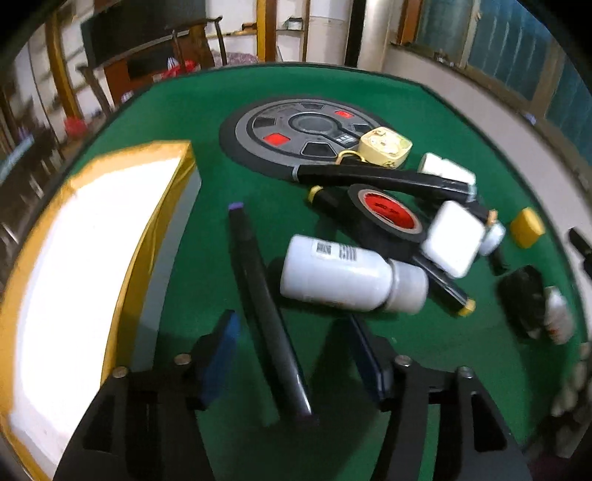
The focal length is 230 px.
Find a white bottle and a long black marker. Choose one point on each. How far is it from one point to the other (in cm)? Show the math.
White bottle: pixel (336, 274), depth ≈ 11.4 cm
Long black marker: pixel (282, 369), depth ≈ 10.4 cm
Gap across the image ≈ 5.5 cm
Depth gap = 11.4 - 10.4 = 1.0 cm
Total distance = sqrt(gap across the image^2 + depth gap^2) = sqrt(5.5^2 + 1.0^2) = 5.6 cm
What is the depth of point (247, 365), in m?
0.119
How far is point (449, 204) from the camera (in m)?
0.137
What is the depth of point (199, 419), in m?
0.098
